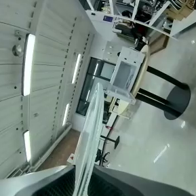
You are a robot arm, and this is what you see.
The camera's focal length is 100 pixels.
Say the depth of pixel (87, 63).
The photo places pixel (87, 63) at a depth of 5.99m.
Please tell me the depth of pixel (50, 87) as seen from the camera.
The distance between the lens and pixel (50, 87) is 3.53m.
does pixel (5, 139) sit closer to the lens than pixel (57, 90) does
yes
